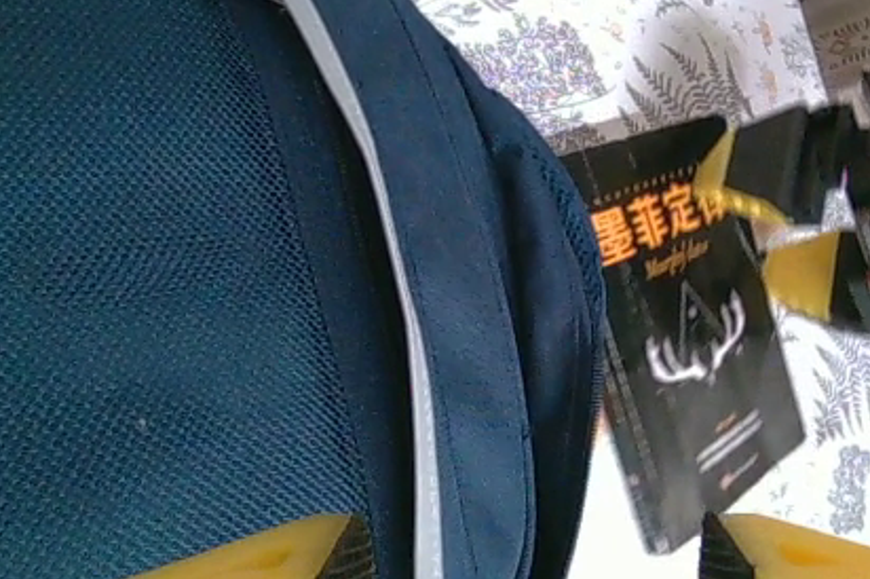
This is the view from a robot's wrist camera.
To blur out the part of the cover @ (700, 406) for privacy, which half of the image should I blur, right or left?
right
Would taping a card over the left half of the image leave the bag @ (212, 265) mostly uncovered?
no
